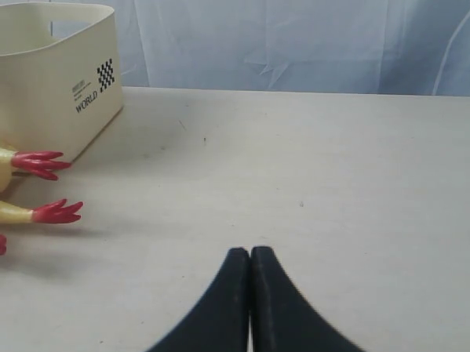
**Question:** How much reach is still needed along the approach axis to get level with the small chicken?
(A) 2.3 inches
(B) 8.9 inches
(C) 4.5 inches
**Answer:** B

**Question:** Would the gripper have to move left or right to meet the small chicken?
(A) right
(B) left
**Answer:** B

